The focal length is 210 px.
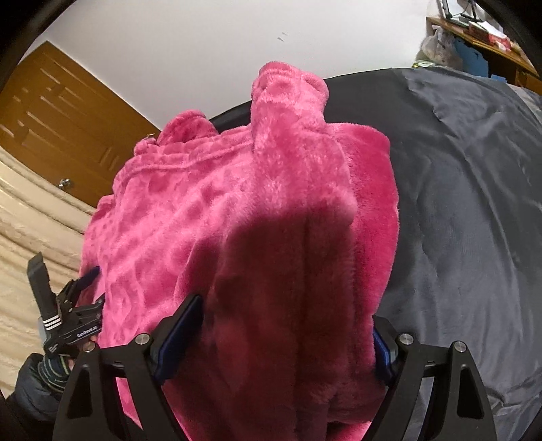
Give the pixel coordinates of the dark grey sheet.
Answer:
(474,204)

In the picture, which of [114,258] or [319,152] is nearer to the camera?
[319,152]

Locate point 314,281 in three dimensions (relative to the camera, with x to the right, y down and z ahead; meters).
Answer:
(0.016, 0.017, 0.076)

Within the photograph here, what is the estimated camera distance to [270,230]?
0.08m

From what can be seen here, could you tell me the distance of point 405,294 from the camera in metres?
0.12

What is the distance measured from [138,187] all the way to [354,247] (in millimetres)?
208

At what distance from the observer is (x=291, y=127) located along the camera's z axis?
0.276 feet

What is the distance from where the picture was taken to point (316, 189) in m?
0.08

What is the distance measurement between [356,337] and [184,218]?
13.1 cm

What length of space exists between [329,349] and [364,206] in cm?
6.3

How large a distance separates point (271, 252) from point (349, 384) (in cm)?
6.7

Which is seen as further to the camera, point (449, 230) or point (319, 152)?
point (449, 230)

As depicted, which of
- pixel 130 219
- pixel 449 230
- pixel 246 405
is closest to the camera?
pixel 246 405

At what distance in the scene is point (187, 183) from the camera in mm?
168

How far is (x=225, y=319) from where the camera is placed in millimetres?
84

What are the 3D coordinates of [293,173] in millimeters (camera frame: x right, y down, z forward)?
(9, -25, 80)

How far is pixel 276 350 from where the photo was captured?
72 mm

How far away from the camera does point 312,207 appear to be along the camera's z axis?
0.08m
